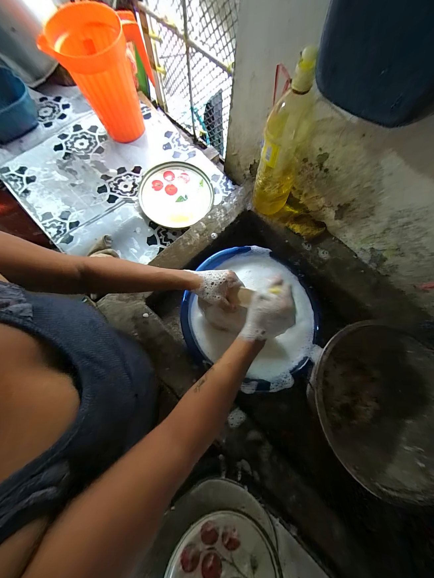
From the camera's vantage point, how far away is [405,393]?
18.85 inches

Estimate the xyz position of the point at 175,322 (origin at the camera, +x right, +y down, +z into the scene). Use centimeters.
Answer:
(-11.7, 9.5, 55.0)

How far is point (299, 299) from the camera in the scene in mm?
521

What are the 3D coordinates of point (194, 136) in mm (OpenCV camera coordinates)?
(-83, -579, 739)

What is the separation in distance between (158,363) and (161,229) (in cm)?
36.9

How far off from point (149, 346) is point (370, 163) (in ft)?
1.911

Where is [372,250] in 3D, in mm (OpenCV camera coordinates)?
(386, -96, 484)

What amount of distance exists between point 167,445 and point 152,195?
0.597m

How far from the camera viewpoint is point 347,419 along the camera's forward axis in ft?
1.669

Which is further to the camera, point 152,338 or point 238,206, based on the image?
point 238,206

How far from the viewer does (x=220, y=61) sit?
47.9 cm

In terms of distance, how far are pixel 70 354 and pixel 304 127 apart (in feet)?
1.781

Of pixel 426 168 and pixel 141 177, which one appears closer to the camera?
pixel 426 168

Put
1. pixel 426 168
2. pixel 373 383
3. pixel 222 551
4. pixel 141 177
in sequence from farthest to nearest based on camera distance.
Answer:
pixel 141 177, pixel 373 383, pixel 222 551, pixel 426 168

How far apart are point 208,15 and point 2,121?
0.731m

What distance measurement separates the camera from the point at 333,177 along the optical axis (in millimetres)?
428

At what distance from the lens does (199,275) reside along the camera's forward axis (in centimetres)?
38.0

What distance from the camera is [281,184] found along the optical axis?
44.7cm

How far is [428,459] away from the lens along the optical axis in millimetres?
400

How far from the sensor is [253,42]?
0.373m

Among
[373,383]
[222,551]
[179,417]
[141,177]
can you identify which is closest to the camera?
[179,417]

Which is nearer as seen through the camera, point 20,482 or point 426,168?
point 20,482

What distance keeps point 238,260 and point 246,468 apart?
45.5cm
